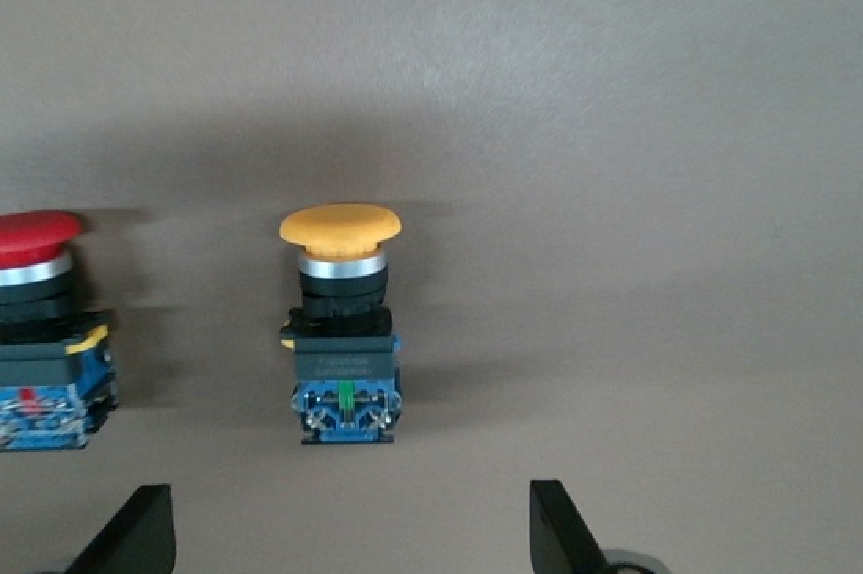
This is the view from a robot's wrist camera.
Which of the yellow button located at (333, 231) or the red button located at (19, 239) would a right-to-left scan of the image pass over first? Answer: The yellow button.
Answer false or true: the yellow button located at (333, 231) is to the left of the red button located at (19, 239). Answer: False.
